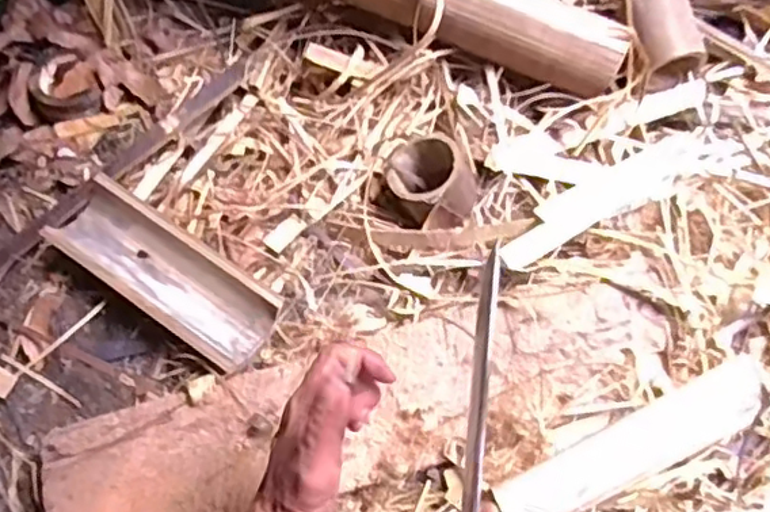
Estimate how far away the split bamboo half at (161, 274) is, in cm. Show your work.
Edge pixels: (80, 210), (265, 344)
Physical size ≈ 21.0 cm
Apparent size = sqrt((265 - 80)^2 + (344 - 210)^2) = 228 px
Focal length ≈ 760 px
Depth = focal length * physical size / apparent size = 760 * 21.0 / 228 = 70.0 cm
